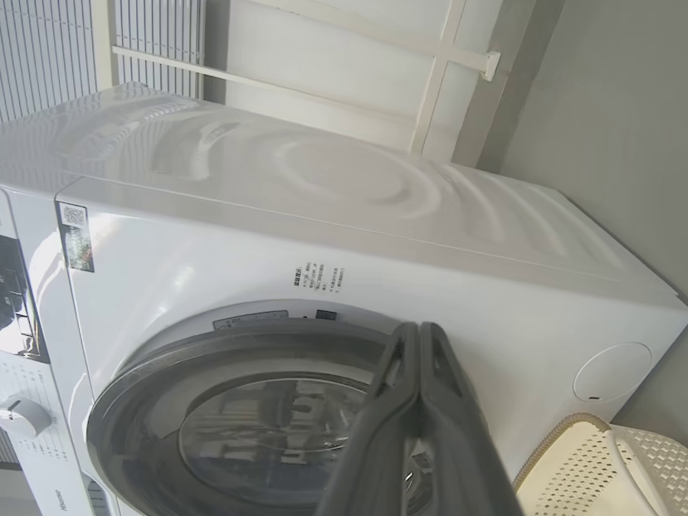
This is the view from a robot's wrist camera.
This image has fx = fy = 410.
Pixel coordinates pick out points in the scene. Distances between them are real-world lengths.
Query: What's the as-the-crow-flies distance from pixel <87, 464> to pixel <351, 359>?
Result: 42.4 centimeters
Query: I need to know which of pixel <351, 359> and pixel <227, 420> is farther from the camera.
Result: pixel <227, 420>
Query: How far away from the viewer does pixel <87, 464> sit?
Result: 56.9 centimeters
Query: How far back from the lens is pixel <83, 362>?
Result: 47.4 centimeters
Query: Based on this photo, what's the distance between pixel <527, 383> and pixel <227, 420>?
Result: 38.1 centimeters
